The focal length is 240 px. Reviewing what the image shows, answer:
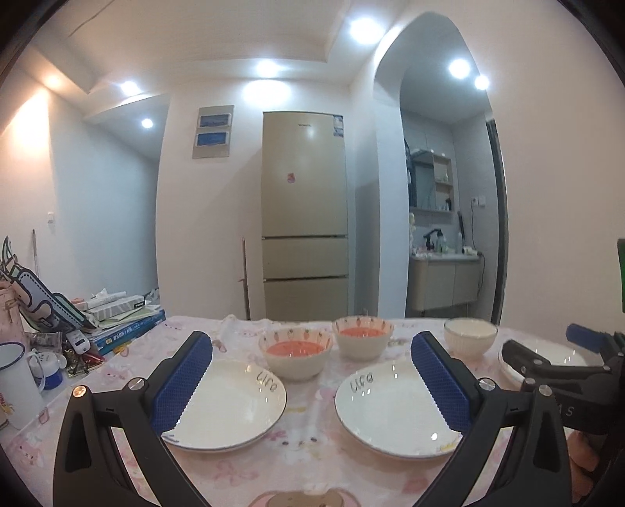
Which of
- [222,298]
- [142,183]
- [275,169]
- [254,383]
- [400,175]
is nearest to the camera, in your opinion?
[254,383]

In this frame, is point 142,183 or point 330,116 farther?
point 142,183

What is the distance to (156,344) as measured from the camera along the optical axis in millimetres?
430

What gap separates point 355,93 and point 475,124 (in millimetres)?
1288

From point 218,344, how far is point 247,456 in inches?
11.91

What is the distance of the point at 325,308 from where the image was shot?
1.472 meters

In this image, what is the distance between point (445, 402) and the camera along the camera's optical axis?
2.67 inches

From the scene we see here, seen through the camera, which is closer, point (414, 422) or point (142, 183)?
point (414, 422)

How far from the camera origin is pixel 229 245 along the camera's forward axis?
70.60 inches

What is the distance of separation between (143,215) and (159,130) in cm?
145.2

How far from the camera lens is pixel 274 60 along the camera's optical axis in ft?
4.796

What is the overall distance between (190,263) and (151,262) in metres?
2.427

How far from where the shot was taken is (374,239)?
5.475 feet

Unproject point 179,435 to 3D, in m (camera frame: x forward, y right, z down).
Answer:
(0.199, -0.158, 0.206)

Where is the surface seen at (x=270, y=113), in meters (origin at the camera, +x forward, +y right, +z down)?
(1.285, -0.260, -0.946)

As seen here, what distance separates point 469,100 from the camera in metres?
1.532

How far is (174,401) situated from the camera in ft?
0.215
